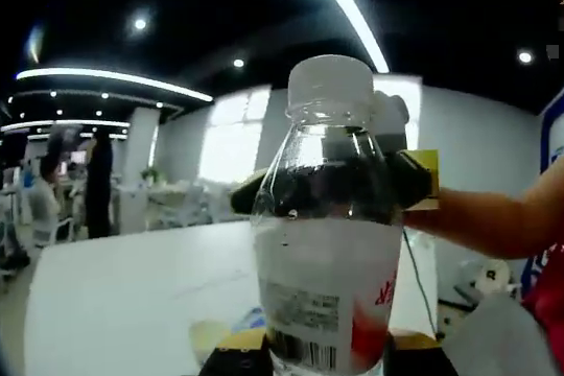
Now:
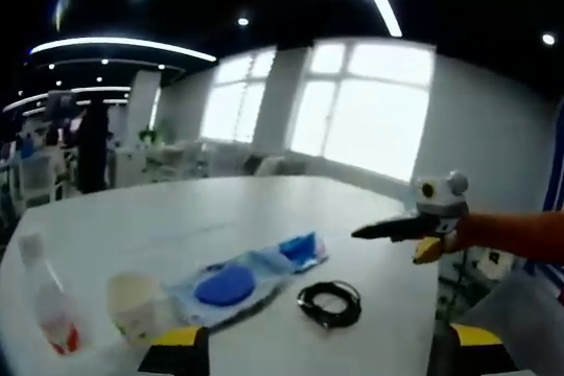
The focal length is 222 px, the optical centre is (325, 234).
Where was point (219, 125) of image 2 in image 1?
[217, 166]
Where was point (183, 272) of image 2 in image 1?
[230, 316]
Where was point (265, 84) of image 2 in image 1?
[262, 125]
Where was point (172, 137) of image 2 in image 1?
[172, 176]
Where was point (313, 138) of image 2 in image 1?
hidden
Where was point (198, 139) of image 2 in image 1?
[198, 180]
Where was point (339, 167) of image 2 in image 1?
hidden
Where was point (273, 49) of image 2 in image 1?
[267, 90]
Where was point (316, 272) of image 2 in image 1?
hidden
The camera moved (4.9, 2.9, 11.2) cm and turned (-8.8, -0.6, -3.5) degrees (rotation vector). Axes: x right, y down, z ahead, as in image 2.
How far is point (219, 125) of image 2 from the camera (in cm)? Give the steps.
In image 1: (217, 166)
Lens distortion: too large to triangulate
Estimated depth ≈ 339.6 cm
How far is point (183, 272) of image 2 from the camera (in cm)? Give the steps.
In image 1: (230, 316)
Lens distortion: too large to triangulate
Estimated depth ≈ 33.9 cm
